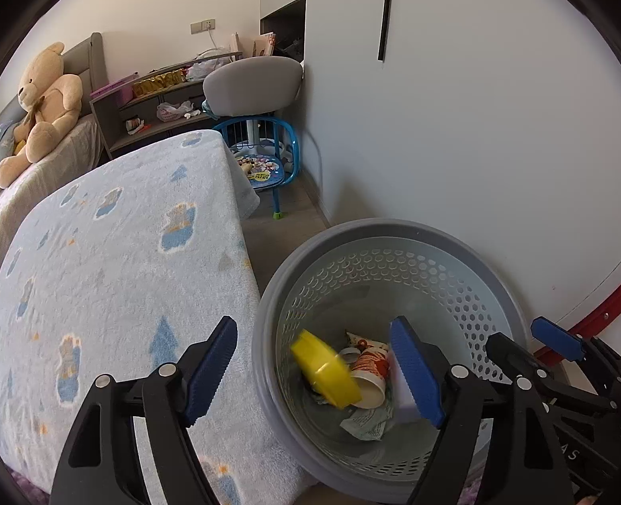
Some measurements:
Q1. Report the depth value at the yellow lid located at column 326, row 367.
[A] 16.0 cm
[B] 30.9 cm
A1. [A] 16.0 cm

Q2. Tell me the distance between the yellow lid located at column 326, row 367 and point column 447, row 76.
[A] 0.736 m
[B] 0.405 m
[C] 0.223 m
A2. [B] 0.405 m

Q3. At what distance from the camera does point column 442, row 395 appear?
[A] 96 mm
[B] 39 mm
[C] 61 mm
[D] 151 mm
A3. [C] 61 mm

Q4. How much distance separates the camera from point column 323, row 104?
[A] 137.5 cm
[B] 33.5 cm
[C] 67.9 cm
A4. [C] 67.9 cm

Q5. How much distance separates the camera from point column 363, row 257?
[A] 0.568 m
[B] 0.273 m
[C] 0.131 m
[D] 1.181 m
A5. [B] 0.273 m

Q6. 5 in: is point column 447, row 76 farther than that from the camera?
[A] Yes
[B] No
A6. [A] Yes

